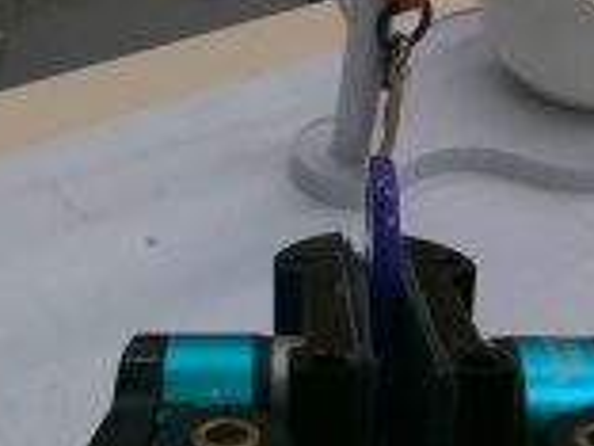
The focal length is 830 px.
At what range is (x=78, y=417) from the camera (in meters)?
0.310

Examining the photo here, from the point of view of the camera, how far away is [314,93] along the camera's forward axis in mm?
479

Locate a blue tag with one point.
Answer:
(386, 219)

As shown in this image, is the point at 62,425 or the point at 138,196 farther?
the point at 138,196

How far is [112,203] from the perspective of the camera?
0.397 m

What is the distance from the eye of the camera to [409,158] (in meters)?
0.421

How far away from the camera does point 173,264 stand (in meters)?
0.371

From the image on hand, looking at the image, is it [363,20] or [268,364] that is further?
[363,20]

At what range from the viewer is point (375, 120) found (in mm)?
405

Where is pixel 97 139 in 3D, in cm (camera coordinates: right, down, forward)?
(-10.4, -4.3, 43.2)

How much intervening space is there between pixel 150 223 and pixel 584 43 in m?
0.228

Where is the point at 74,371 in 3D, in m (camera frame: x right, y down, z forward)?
(-0.088, 0.059, 0.324)

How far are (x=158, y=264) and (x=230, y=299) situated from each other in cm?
3.8

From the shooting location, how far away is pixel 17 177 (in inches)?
15.96

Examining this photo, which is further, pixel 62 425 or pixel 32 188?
pixel 32 188

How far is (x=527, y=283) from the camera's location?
38.2 centimetres

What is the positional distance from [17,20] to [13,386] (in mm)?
1565

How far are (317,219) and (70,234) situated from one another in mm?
117
